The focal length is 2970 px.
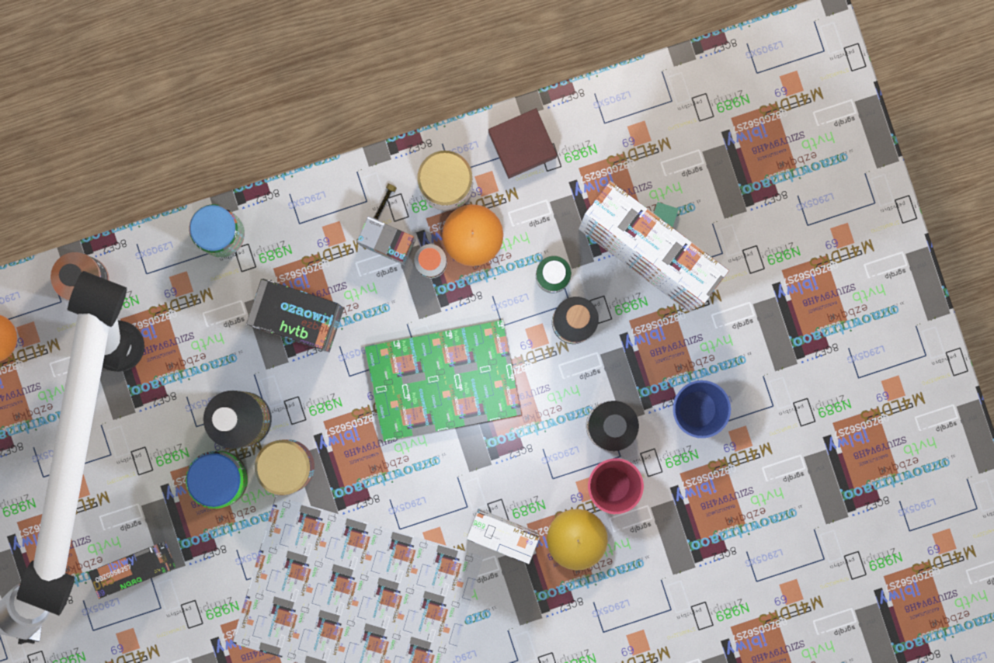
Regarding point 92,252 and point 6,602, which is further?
point 92,252

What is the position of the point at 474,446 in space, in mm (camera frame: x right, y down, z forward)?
(-30, 157, 4077)

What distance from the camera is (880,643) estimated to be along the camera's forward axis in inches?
160.20

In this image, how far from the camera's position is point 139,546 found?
4.073m

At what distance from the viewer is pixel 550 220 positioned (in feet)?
13.406

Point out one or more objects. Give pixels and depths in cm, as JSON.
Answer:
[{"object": "bottle", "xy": [553, 274], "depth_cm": 397.5}, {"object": "can", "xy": [284, 466], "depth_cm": 396.6}]

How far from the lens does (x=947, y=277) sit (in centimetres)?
472.3

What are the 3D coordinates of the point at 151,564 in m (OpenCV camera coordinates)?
(-0.453, 0.305, 3.893)

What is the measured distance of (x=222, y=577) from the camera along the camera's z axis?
407.1cm

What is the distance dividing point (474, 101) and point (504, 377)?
0.802 m

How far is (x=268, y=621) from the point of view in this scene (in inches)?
160.21

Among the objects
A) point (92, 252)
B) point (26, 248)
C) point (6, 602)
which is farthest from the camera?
point (26, 248)

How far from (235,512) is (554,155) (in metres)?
0.655

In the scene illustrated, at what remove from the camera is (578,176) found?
4088 millimetres

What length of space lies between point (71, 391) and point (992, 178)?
1693mm

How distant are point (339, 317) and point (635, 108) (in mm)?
499

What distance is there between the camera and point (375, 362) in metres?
4.056
